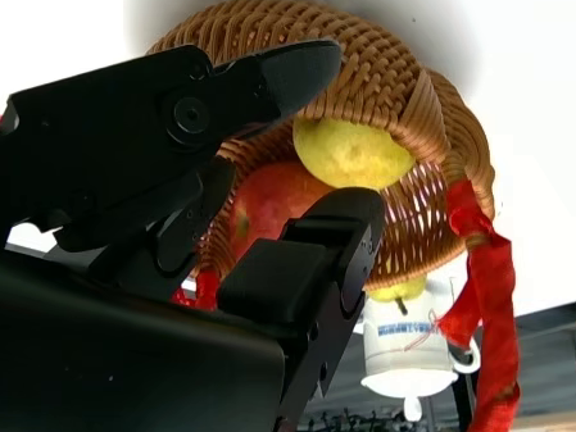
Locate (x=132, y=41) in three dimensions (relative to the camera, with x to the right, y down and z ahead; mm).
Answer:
(-78, -87, 250)

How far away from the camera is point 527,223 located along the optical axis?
483 mm

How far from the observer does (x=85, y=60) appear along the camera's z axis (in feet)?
0.852

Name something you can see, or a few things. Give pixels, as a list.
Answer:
- basket [416, 145]

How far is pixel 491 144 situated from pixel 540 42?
97 millimetres

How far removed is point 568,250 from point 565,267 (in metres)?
0.060

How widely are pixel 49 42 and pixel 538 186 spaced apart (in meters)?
0.369

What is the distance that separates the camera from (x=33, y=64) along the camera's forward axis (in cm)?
25.9

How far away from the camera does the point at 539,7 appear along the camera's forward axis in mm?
242

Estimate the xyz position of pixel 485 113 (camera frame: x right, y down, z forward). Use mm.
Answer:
(126, -65, 319)

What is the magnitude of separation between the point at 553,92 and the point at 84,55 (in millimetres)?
271

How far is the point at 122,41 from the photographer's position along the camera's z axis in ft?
0.817

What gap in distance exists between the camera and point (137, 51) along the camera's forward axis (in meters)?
0.256

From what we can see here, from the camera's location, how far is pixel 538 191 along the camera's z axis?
0.422 metres

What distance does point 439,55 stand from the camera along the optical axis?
27.0cm
